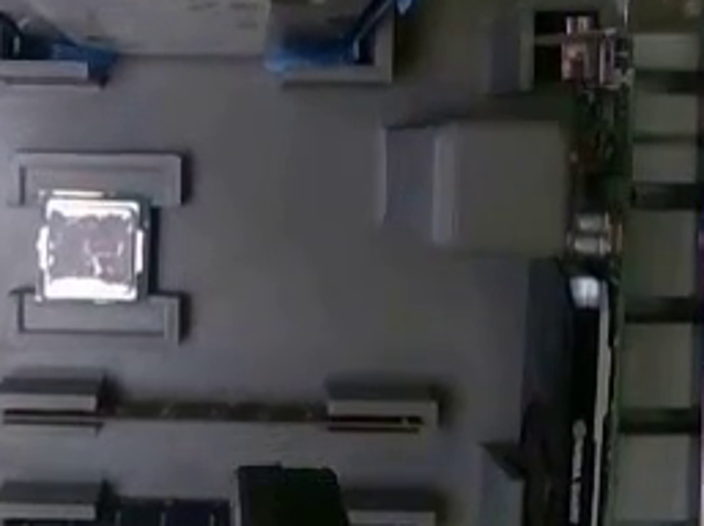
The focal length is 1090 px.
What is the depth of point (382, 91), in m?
0.366
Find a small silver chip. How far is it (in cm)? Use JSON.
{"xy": [89, 236], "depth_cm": 35.6}
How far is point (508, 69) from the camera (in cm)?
34.1
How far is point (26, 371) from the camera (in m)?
0.367
